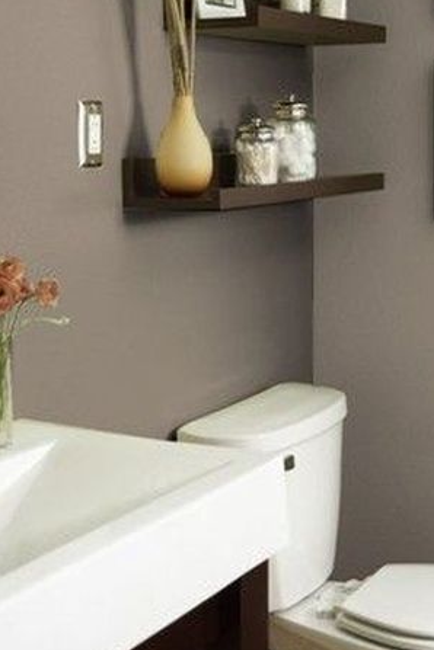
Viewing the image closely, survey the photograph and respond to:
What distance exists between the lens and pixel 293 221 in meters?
3.12

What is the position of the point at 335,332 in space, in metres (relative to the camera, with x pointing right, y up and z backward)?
(0.28, -0.02, -3.23)

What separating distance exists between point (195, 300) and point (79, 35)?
64 centimetres

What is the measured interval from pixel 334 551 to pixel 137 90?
1.18 metres

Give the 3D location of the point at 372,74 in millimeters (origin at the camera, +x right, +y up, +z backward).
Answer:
(356, 576, -3110)

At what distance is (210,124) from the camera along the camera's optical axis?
2.72 meters

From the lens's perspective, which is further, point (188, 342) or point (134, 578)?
point (188, 342)

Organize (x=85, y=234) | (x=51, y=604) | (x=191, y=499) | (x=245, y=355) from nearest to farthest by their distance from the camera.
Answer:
1. (x=51, y=604)
2. (x=191, y=499)
3. (x=85, y=234)
4. (x=245, y=355)

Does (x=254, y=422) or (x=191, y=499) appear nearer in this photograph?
(x=191, y=499)

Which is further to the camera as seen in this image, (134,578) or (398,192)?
(398,192)

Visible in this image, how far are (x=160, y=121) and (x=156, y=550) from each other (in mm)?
1087

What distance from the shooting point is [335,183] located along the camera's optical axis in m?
2.81

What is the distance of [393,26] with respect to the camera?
121 inches

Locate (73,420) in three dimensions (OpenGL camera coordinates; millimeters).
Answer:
(-246, -165, -2388)

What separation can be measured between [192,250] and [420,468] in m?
0.84

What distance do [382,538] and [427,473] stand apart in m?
0.21

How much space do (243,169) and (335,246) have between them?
25.3 inches

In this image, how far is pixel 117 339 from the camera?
2485 millimetres

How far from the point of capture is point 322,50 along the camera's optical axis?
314 centimetres

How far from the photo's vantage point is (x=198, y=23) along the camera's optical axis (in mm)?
2522

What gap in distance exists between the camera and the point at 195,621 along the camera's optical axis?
75.7 inches

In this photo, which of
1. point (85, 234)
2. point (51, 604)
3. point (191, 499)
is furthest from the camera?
point (85, 234)

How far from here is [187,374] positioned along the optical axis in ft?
8.91
